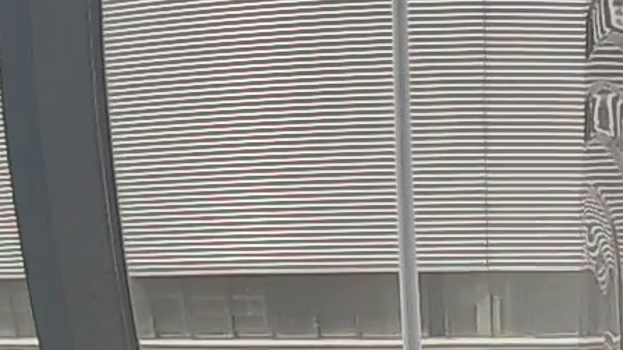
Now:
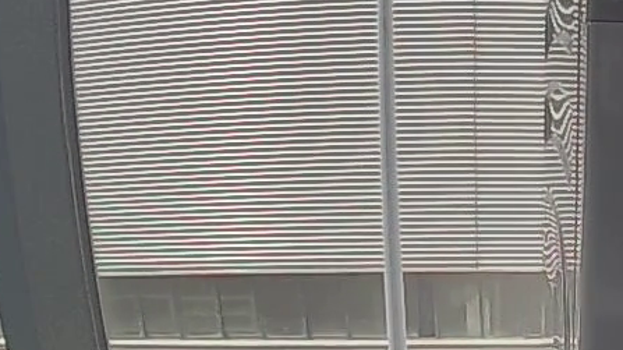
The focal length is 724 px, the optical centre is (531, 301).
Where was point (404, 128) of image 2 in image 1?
[418, 129]
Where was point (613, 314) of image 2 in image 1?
out of view
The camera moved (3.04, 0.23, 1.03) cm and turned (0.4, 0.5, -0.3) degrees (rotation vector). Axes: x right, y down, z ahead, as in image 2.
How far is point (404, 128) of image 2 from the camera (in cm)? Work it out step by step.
Same point in image 1: (418, 129)
Lens distortion: small
Without the rotation = (418, 129) rotated by (-0.4, -0.5, 0.3) degrees = (413, 133)
Disparity in x = 413 - 404 = 9 px, too small to triangulate
Depth ≈ 99.2 cm
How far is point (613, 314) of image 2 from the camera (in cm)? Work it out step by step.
Same point in image 1: out of view, so can't triangulate
Depth ≈ 40.0 cm
